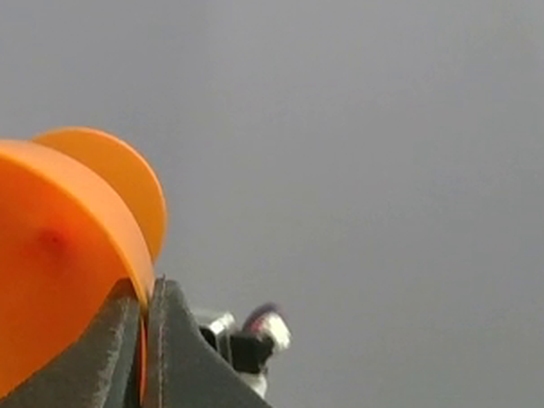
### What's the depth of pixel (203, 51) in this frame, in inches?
It's roughly 29.0 inches from the lens.

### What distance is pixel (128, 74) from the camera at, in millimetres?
The camera is 744 millimetres from pixel (128, 74).

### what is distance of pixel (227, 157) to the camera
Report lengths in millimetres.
I'd estimate 756 millimetres.

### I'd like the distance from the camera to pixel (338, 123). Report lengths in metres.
It's about 0.745 metres away.

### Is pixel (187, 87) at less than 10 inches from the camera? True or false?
False.

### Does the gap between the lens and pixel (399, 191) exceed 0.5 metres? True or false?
True.

